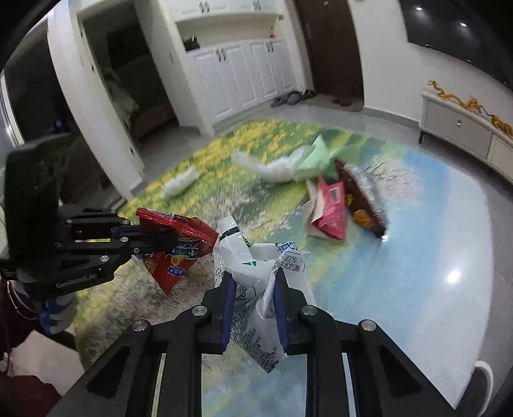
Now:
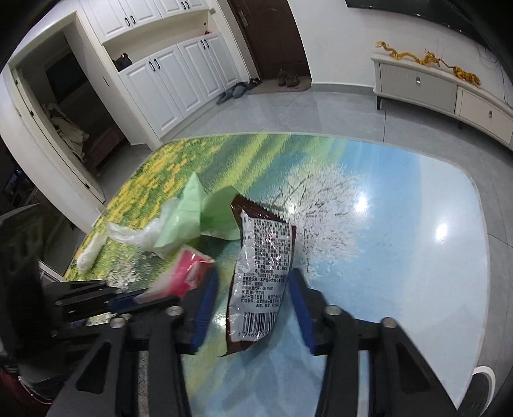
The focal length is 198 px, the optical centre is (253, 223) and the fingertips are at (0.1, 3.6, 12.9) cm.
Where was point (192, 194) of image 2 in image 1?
[323, 146]
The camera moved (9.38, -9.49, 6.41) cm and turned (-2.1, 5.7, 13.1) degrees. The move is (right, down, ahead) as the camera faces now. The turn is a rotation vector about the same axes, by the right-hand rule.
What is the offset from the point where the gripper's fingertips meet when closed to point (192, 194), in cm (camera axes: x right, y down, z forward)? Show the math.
Match in image 1: (323, 146)
Lens distortion: too large to triangulate
Depth ~ 16.5 cm
Right of the camera ~ -5.3 cm
Down from the camera ~ -2.6 cm
Offset = (right, down, depth) - fingertips = (-5.3, -2.6, 16.5) - (0.1, 3.6, 12.9) = (-5.4, -6.2, 3.6) cm
Would the fingertips close on that exact spot? no
